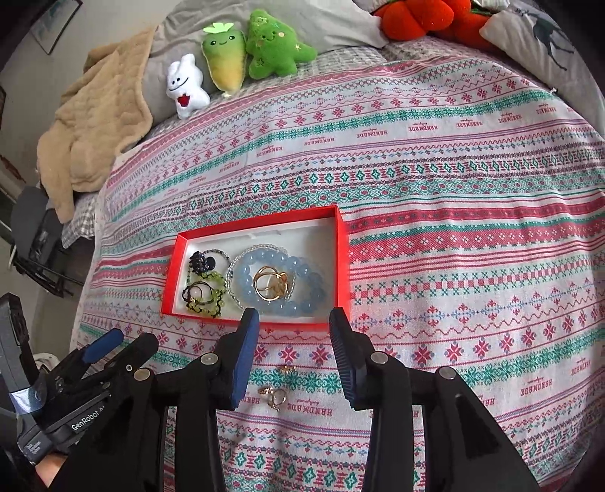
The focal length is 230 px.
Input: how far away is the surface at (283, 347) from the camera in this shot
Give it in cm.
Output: Approx. 19.5 cm
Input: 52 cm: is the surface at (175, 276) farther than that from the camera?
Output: No
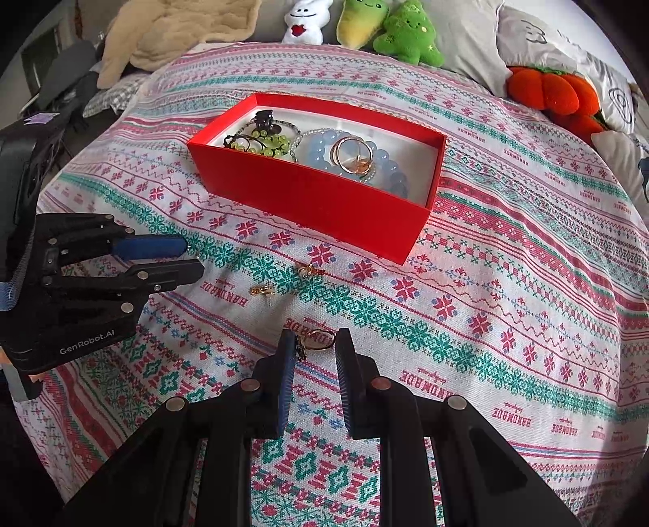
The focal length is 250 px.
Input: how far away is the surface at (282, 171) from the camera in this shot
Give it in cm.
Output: Approx. 14.0 cm
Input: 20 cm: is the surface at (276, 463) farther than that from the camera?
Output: No
